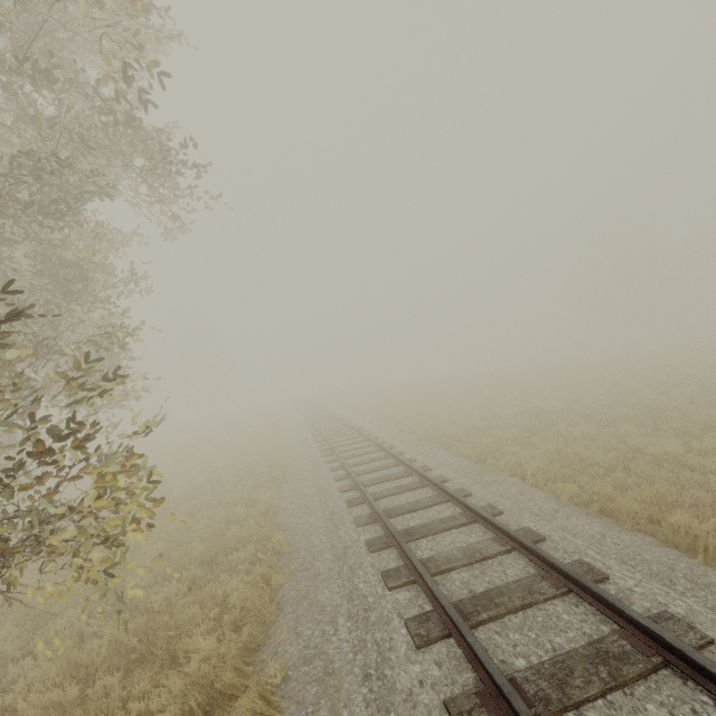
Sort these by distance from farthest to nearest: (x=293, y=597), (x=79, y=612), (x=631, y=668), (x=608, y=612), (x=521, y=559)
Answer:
(x=79, y=612)
(x=293, y=597)
(x=521, y=559)
(x=608, y=612)
(x=631, y=668)

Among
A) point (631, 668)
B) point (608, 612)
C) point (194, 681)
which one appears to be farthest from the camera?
point (194, 681)

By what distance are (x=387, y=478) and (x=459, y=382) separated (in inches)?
1072

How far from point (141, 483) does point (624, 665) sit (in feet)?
16.2

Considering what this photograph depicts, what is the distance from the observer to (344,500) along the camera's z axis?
8.55 m

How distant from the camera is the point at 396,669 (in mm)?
3654

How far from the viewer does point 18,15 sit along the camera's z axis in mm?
5980

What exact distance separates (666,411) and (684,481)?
23.2 ft

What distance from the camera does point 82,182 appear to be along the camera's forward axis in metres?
5.98

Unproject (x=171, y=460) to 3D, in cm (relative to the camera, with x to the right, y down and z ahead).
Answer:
(-1059, 582, 2036)

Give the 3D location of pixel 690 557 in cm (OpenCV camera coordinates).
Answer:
(446, 267, 479)

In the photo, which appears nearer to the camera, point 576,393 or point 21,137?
point 21,137

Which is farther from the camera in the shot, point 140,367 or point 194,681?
point 140,367

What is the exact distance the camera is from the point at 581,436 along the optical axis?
1115 centimetres

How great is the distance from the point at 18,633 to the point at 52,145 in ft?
27.1

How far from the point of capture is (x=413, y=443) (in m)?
13.7

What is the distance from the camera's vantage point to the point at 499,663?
3.46 metres

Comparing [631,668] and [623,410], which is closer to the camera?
[631,668]

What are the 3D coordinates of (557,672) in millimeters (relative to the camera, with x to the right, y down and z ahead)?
(1789, 2821, 3207)
